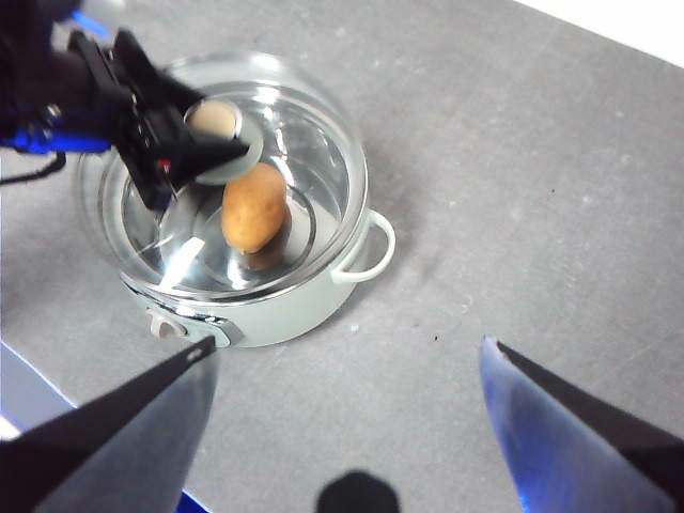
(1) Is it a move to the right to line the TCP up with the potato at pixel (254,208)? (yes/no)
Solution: no
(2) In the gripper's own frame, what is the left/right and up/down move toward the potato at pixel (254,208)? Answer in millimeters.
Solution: 88mm to the left, 50mm down
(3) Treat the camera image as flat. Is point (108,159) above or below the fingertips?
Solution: above
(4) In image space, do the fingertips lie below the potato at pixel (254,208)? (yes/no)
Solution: yes
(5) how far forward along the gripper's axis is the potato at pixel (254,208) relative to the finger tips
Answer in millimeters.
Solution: approximately 319mm
